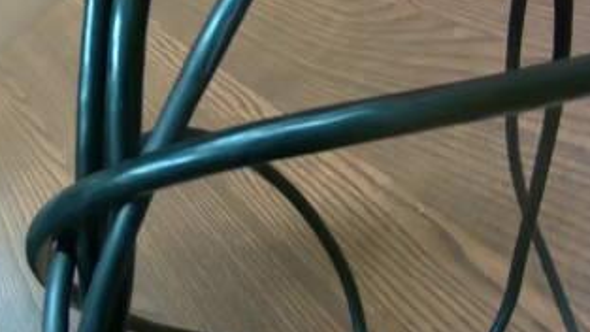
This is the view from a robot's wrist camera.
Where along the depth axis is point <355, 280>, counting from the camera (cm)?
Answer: 35.1 centimeters.
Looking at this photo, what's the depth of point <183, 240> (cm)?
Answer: 42.7 centimeters.
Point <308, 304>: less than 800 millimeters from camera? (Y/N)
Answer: Y.
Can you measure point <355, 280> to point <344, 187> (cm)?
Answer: 7.0 centimeters.
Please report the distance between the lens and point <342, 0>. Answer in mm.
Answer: 536 millimeters.
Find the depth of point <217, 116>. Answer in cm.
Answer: 50.7 centimeters.
